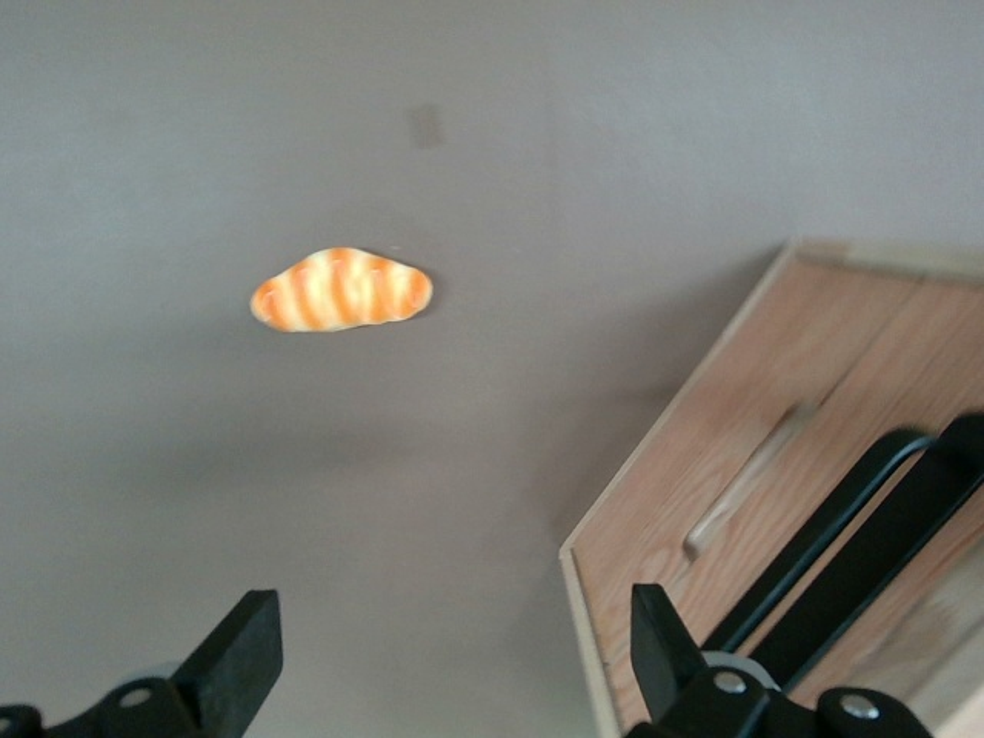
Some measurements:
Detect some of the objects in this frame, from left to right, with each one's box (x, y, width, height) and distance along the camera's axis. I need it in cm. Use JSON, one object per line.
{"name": "orange striped bread toy", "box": [251, 248, 181, 84], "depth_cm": 44.7}
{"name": "wooden box", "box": [561, 241, 423, 497], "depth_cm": 35.6}

